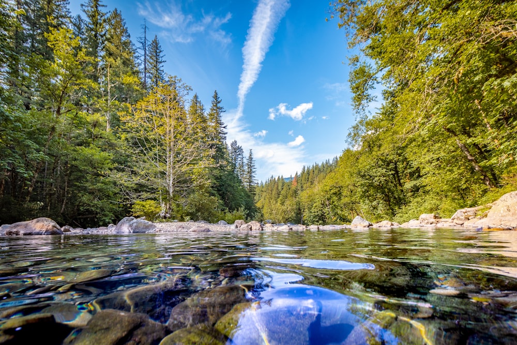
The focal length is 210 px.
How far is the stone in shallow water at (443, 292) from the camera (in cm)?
97.7
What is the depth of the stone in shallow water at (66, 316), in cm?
79.7
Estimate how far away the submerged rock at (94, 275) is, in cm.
139.8
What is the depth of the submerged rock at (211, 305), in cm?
92.6
